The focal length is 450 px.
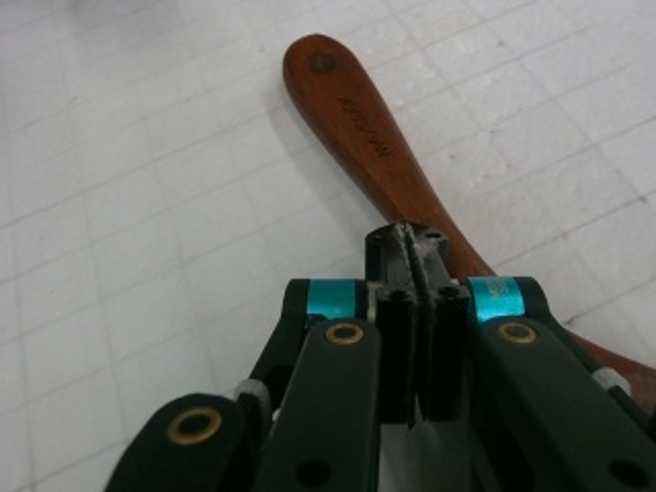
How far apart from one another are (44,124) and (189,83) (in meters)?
0.054

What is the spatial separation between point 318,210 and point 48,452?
9.1 cm

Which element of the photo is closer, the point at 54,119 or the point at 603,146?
the point at 603,146

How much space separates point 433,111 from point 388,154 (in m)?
0.041

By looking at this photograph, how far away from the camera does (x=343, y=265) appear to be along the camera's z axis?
119 millimetres

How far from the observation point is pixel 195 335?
0.389 ft

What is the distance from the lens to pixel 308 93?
0.117m

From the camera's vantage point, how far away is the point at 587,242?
10.9cm

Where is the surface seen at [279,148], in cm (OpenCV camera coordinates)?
(-1.5, -3.0, 14.0)

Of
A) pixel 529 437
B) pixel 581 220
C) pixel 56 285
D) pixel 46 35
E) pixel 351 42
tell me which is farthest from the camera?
pixel 46 35

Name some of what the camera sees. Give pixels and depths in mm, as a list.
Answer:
- brown spoon (372, 142): 105 mm

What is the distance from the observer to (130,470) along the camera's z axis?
0.159 ft

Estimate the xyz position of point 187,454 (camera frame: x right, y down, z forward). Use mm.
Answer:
(-15, 23, 50)

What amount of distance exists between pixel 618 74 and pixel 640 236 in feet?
0.180

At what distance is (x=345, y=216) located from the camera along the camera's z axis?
0.125 metres

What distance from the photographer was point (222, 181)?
13.9 centimetres

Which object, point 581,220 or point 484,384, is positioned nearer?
point 484,384

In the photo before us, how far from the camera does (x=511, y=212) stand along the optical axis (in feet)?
0.381
